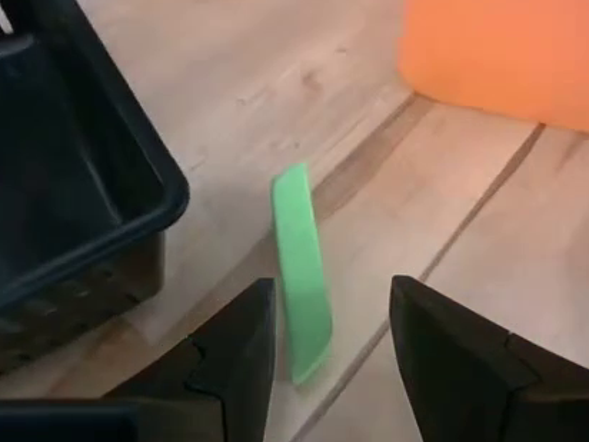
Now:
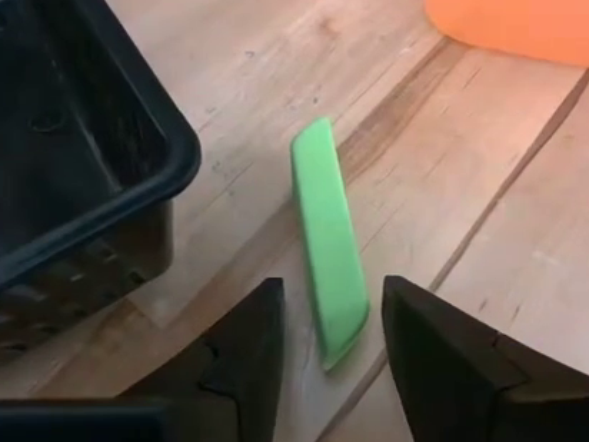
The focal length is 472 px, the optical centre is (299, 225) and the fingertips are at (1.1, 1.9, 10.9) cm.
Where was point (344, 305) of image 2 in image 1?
[312, 327]
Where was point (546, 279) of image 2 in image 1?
[497, 309]
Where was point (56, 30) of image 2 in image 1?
[69, 79]
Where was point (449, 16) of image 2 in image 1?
[420, 74]
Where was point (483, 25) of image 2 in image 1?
[450, 82]
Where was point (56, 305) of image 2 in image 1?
[63, 318]
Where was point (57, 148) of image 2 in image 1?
[66, 183]
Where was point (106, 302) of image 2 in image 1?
[106, 318]
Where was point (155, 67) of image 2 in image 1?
[151, 117]
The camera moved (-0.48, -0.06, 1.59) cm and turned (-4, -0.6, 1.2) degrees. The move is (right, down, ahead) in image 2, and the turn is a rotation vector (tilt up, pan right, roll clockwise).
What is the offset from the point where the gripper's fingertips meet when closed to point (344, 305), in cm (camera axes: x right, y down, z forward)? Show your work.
Same point in image 1: (312, 327)
Lens distortion: small
Without the rotation = (312, 327) rotated by (4, 0.6, -1.2) degrees = (319, 293)
Parallax in x = 319 − 344 = -25 px
Pixels from centre = 319 − 299 = 20 px
Depth = (focal length × move right − pixels from centre × move ahead) / parallax = (472 × (-0.48) − 20 × 1.59) / (-25) = (-226.56 − 31.8) / (-25) = -258.36 / (-25) = 10.3 cm
Right of the camera = (x − centre x) × depth / focal length = (344 − 299) × 10.3 / 472 = 1.0 cm
Down from the camera = (y − centre y) × depth / focal length = (305 − 225) × 10.3 / 472 = 1.7 cm
Offset = (right, down, depth) − fingertips = (1.0, 1.7, 10.3) − (1.1, 1.9, 10.9) = (-0.1, -0.2, -0.6) cm
Would the fingertips close on that exact spot? yes
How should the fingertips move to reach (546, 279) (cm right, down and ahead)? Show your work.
Same point in image 1: (497, 309)
Lens distortion: small
Without the rotation = (497, 309) rotated by (4, 0.6, -1.2) degrees = (502, 271)
Parallax in x = 502 − 546 = -44 px
Pixels from centre = 502 − 299 = 203 px
Depth = (focal length × move right − pixels from centre × move ahead) / parallax = (472 × (-0.48) − 203 × 1.59) / (-44) = (-226.56 − 322.77) / (-44) = -549.33 / (-44) = 12.5 cm
Right of the camera = (x − centre x) × depth / focal length = (546 − 299) × 12.5 / 472 = 6.5 cm
Down from the camera = (y − centre y) × depth / focal length = (279 − 225) × 12.5 / 472 = 1.4 cm
Offset = (right, down, depth) − fingertips = (6.5, 1.4, 12.5) − (1.1, 1.9, 10.9) = (5.4, -0.5, 1.6) cm
Would the fingertips close on that exact spot? no
